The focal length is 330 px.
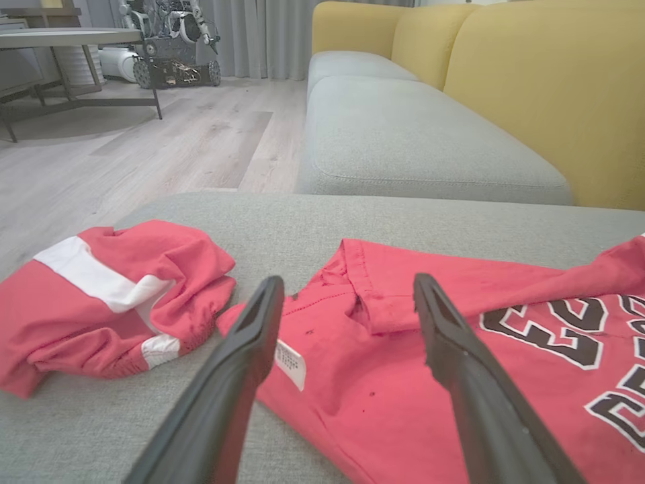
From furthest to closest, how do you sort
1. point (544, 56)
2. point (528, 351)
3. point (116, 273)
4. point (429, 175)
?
point (544, 56)
point (429, 175)
point (116, 273)
point (528, 351)

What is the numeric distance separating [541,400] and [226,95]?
3.045 metres

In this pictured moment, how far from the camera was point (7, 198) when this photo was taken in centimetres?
120.2

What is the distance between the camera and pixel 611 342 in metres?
0.197

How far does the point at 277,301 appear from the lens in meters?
0.096

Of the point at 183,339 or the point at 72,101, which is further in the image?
the point at 72,101

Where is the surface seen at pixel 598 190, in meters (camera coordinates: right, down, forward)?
(0.565, -0.107, 0.625)

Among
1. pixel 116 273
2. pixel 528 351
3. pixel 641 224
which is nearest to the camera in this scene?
pixel 528 351

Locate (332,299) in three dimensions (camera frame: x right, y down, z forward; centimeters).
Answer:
(0.8, 4.3, 24.2)

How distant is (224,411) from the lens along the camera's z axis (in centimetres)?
6.5

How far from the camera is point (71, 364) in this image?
19.9cm

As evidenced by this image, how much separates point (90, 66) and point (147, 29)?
676 millimetres

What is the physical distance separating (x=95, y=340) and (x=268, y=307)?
174 millimetres

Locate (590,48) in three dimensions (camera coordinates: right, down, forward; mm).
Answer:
(576, -418, 658)

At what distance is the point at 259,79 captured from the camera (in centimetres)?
348.1

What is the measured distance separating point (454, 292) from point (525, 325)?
5.9 cm

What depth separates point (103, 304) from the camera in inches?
8.71

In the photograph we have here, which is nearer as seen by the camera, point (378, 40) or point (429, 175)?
point (429, 175)

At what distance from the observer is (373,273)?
28.6 cm

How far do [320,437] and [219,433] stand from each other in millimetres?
129

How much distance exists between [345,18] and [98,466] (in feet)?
9.798

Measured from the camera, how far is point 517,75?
3.016 feet

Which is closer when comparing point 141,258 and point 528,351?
point 528,351
